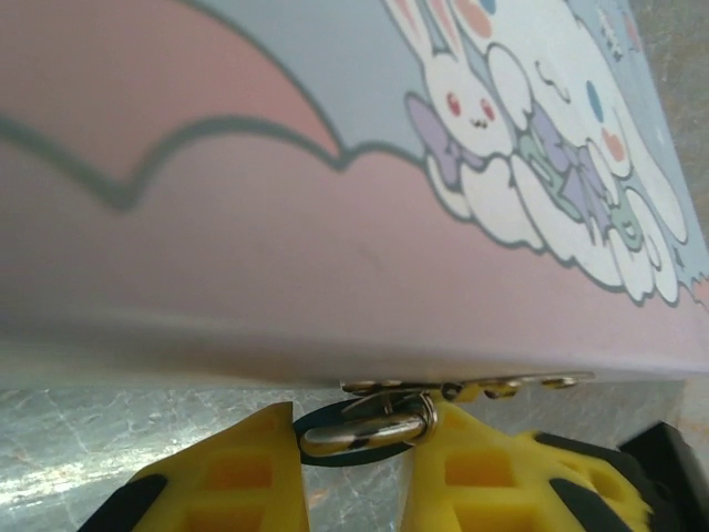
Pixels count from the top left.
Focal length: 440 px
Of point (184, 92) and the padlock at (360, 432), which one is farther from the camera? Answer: padlock at (360, 432)
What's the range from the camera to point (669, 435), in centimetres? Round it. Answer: 17
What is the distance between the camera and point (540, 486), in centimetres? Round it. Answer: 6
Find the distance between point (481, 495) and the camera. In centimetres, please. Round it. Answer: 6
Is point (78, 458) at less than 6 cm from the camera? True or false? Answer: False.
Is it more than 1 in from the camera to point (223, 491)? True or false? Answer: True.
